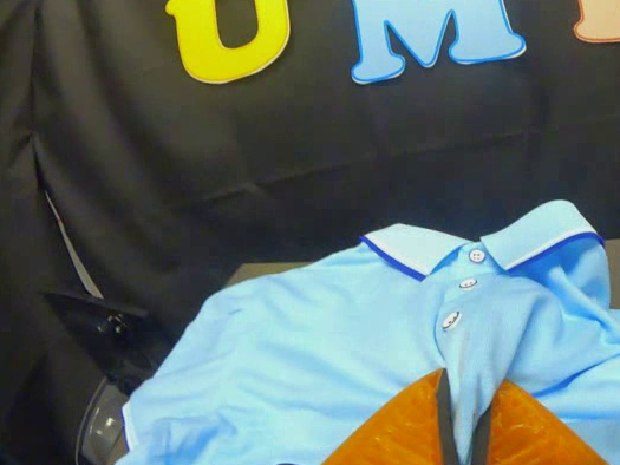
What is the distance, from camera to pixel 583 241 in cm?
15.7

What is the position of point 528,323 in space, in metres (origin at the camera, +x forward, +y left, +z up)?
(0.144, -0.093, -0.049)

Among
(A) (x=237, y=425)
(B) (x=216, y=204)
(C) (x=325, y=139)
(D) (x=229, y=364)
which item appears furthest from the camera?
(B) (x=216, y=204)

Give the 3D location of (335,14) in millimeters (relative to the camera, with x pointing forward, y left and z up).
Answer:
(671, -3, 505)

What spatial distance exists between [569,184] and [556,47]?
34.2cm

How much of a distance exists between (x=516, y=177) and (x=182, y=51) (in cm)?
84.3

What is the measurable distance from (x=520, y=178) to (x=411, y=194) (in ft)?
0.773

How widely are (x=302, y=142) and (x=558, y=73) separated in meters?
0.554

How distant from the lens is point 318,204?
2.825 ft

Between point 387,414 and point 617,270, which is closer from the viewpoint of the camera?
point 387,414

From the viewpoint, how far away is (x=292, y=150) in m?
0.822

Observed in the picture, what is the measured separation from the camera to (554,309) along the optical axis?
0.146m

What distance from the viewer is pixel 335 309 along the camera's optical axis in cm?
23.5

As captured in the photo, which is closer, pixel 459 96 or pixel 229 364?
pixel 229 364

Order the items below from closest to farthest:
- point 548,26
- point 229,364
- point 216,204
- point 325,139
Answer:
point 229,364 → point 548,26 → point 325,139 → point 216,204

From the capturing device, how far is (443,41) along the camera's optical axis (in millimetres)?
617

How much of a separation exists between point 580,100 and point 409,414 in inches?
30.10

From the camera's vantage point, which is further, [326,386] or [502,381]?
[326,386]

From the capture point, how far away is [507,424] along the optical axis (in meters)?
0.092

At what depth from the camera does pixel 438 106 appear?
0.681 metres

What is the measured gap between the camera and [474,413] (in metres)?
0.102

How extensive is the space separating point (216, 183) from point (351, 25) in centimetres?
49.3

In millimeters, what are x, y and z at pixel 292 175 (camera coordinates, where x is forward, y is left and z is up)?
(845, 44, 142)
